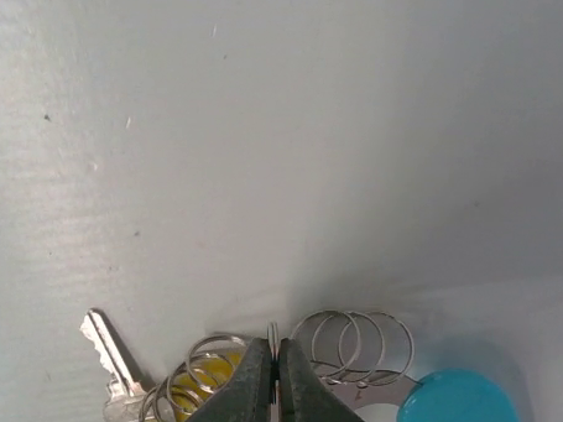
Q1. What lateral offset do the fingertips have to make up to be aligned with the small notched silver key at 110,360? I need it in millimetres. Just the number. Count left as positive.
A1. 54

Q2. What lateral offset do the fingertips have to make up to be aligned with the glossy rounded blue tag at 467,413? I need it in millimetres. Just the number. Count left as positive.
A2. -65

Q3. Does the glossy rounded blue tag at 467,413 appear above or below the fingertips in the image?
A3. below

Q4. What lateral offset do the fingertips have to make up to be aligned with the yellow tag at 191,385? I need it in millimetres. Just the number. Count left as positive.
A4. 28

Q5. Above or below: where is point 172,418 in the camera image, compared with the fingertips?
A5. below

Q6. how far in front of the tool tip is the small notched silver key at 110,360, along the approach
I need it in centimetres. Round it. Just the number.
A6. 1

